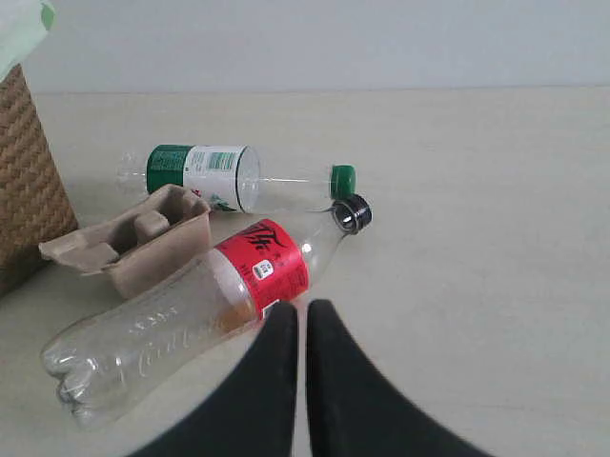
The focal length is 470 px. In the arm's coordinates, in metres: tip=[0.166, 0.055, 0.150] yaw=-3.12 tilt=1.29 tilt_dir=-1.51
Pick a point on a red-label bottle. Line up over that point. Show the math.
Red-label bottle: at (191, 314)
Going straight down, the gripper lands: below the image
Offset right in the image: about -0.086 m
Offset up in the image: about 0.127 m
Image right, in the arm's axes = (cos(yaw), sin(yaw)) = (cos(-3.12), sin(-3.12)) = (-1.000, -0.022)
Image up, in the arm's axes = (-sin(yaw), cos(yaw)) = (0.022, -1.000)
Move = offset right * image right + offset up * image up = -0.086 * (-1.000, -0.022) + 0.127 * (0.022, -1.000) = (0.089, -0.125) m
Target = tip + move = (0.166, 0.055) + (0.089, -0.125) = (0.255, -0.070) m
Length of the move = sqrt(0.089^2 + (-0.125)^2) = 0.153 m
Already lined up (within 0.02 m)? 0.153 >= 0.02, so no
